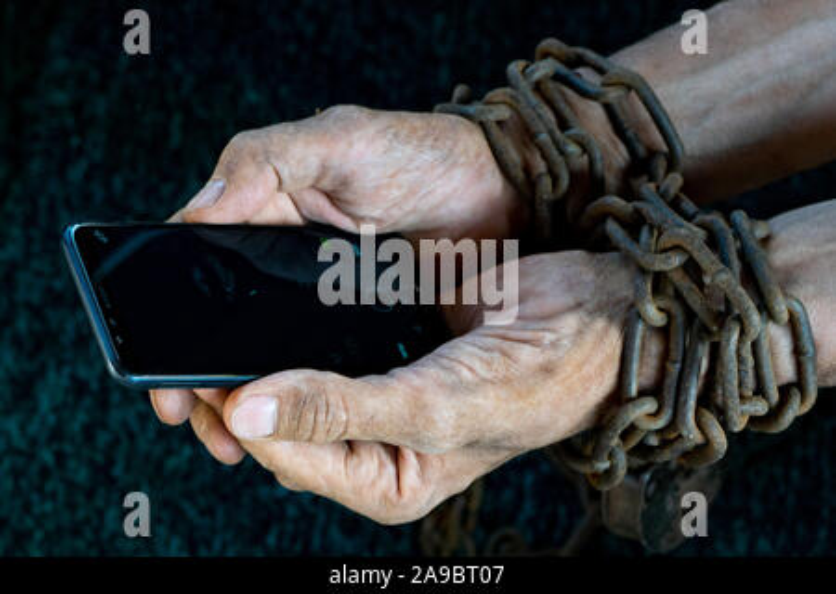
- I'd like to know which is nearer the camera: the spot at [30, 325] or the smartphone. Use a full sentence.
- Of the spot at [30, 325] and the smartphone, the lower depth value goes to the smartphone.
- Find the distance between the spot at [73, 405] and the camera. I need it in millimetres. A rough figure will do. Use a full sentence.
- From the lens, the spot at [73, 405] is about 1059 mm away.
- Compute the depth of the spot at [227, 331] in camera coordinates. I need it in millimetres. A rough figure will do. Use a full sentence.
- The range from the camera to the spot at [227, 331] is 710 mm.
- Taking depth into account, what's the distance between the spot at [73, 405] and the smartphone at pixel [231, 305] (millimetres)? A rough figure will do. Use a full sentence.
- The distance of the spot at [73, 405] from the smartphone at pixel [231, 305] is about 361 mm.
